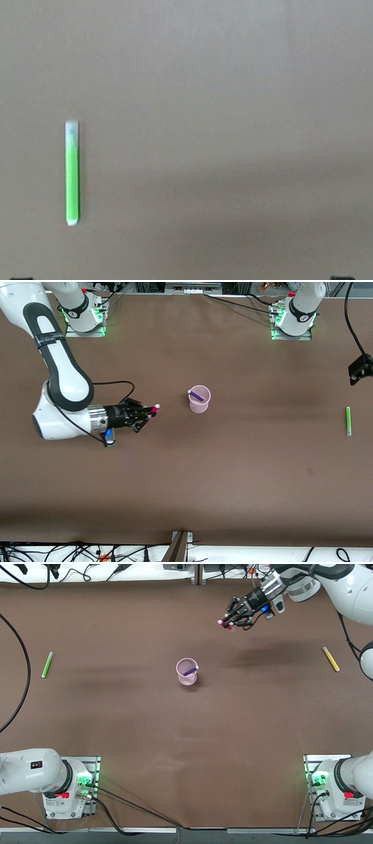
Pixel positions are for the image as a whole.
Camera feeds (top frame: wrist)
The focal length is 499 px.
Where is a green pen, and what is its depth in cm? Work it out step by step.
Pixel: (73, 172)
Edge pixels: (72, 120), (72, 225)
Apparent size = 225 - 120 = 105 px
Actual size ~ 13.7 cm
Depth = focal length * actual size / apparent size = 499 * 13.7 / 105 = 65.1 cm
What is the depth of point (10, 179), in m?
0.65
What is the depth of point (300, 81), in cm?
59.8
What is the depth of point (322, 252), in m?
0.61
